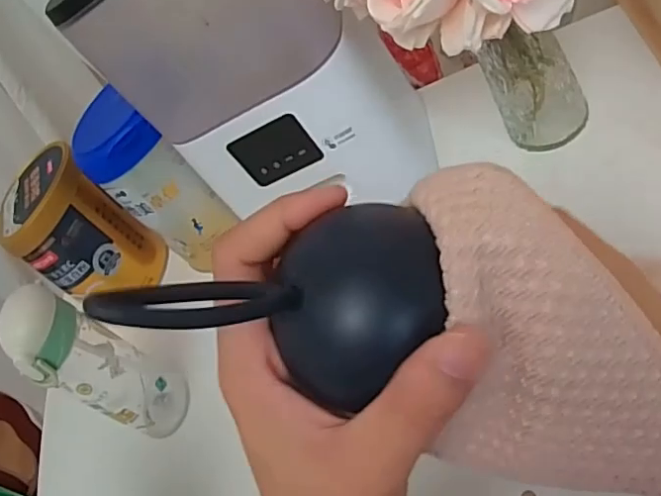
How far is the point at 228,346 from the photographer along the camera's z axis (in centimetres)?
21.1

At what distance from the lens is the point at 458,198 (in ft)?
0.633

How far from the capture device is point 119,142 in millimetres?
503

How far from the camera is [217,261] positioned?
0.209 metres

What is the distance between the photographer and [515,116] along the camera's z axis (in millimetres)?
469

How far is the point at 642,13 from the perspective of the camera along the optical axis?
0.474 metres

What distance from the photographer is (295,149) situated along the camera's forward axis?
458mm

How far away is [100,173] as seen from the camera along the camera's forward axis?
1.736 ft
